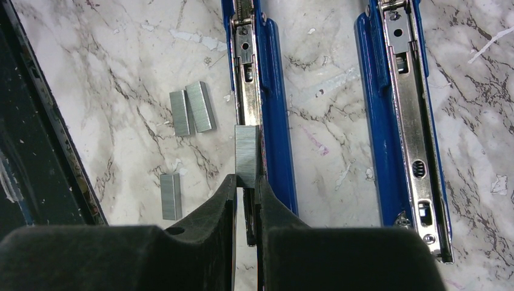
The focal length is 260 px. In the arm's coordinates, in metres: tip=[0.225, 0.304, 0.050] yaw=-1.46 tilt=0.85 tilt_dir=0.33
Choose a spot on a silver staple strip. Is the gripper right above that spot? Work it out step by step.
Silver staple strip: at (246, 131)
Spot straight below the gripper: (264, 171)
Offset right in the image ≈ -0.001 m
Offset up in the image ≈ 0.027 m
Image right, in the arm's axes = (cos(yaw), sin(yaw)) = (cos(-1.46), sin(-1.46)) = (0.111, -0.994)
Image up, in the arm's axes = (-sin(yaw), cos(yaw)) = (0.994, 0.111)
Move = offset right × image right + offset up × image up = -0.001 × (0.111, -0.994) + 0.027 × (0.994, 0.111) = (0.027, 0.004) m
New position = tip + move = (0.225, 0.304) + (0.027, 0.004) = (0.252, 0.308) m
Length of the move = √(0.027² + 0.004²) = 0.027 m
Lined up (within 0.02 m)? 0.027 ≥ 0.02, so no
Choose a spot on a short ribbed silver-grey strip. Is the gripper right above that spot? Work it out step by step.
Short ribbed silver-grey strip: at (197, 89)
Spot straight below the gripper: (264, 171)
Offset right in the image ≈ -0.047 m
Offset up in the image ≈ 0.059 m
Image right, in the arm's axes = (cos(yaw), sin(yaw)) = (cos(-1.46), sin(-1.46)) = (0.111, -0.994)
Image up, in the arm's axes = (-sin(yaw), cos(yaw)) = (0.994, 0.111)
Move = offset right × image right + offset up × image up = -0.047 × (0.111, -0.994) + 0.059 × (0.994, 0.111) = (0.053, 0.053) m
New position = tip + move = (0.225, 0.304) + (0.053, 0.053) = (0.278, 0.357) m
Length of the move = √(0.053² + 0.053²) = 0.075 m
Lined up (within 0.02 m)? 0.075 ≥ 0.02, so no
